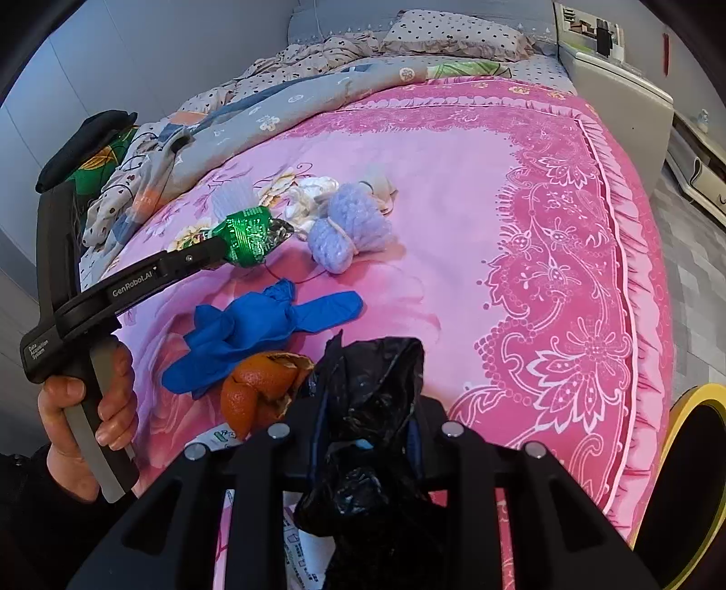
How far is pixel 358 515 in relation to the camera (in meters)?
0.07

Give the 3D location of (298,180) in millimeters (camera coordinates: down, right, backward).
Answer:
(-175, -86, -343)

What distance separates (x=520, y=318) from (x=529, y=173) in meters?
0.19

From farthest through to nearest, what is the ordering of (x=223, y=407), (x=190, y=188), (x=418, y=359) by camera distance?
(x=190, y=188), (x=223, y=407), (x=418, y=359)

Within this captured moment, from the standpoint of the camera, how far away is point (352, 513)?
6.7 cm

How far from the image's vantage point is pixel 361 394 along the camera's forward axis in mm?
88

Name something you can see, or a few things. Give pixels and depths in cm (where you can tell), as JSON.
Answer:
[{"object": "pink bedspread", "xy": [476, 218], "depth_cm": 22.4}, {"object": "crumpled black plastic bag", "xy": [372, 395], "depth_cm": 8.6}, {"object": "purple foam net", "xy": [349, 227]}, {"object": "printed paper scrap", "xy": [218, 438], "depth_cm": 15.2}, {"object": "blue glove", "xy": [267, 322], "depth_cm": 18.3}, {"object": "yellow-rimmed bin", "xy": [694, 476]}]

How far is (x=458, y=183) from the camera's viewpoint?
0.26 meters

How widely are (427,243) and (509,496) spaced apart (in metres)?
0.20

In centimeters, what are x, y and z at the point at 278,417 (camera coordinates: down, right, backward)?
(6.5, -5.1, -15.5)

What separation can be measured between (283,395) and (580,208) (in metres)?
0.30

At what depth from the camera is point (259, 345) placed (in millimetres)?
173

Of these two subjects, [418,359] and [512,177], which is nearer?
[418,359]

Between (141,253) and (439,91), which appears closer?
(141,253)

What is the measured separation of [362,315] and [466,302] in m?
0.07

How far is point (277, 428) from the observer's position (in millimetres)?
77

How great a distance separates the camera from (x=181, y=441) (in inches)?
6.63

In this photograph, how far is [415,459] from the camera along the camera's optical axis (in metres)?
0.07
